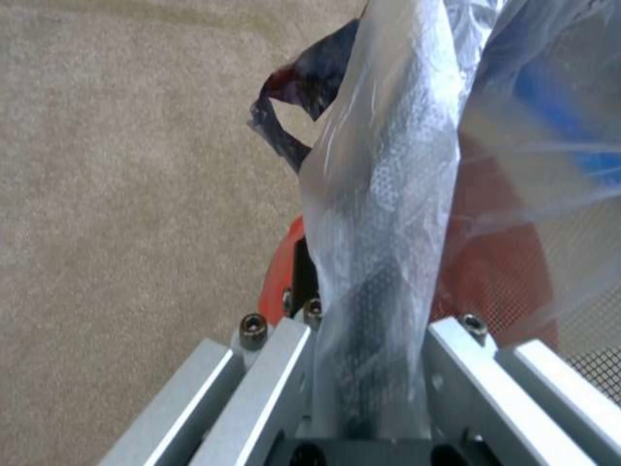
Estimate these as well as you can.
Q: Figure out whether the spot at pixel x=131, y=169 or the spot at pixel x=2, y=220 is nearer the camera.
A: the spot at pixel x=2, y=220
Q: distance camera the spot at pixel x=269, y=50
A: 71.3 centimetres
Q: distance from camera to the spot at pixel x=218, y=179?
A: 52.9 centimetres
